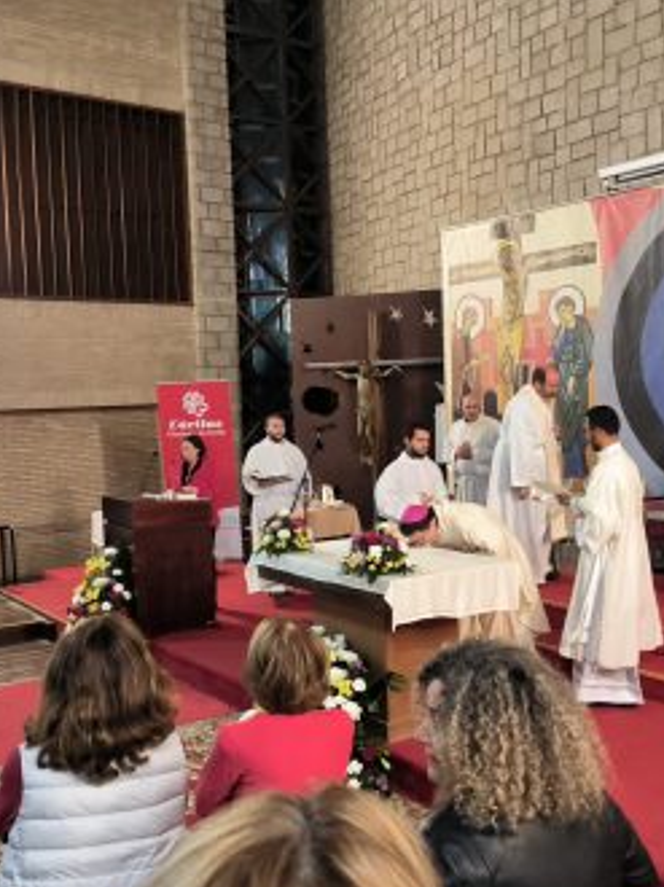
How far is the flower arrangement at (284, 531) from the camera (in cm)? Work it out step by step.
Edges: (256, 537), (312, 537)
True span ~ 32.5 cm
Apparent span = 312 - 256 = 56 px
Focal length ~ 1030 px
Distance = focal length * true span / apparent span = 1030 * 32.5 / 56 = 597.8 cm
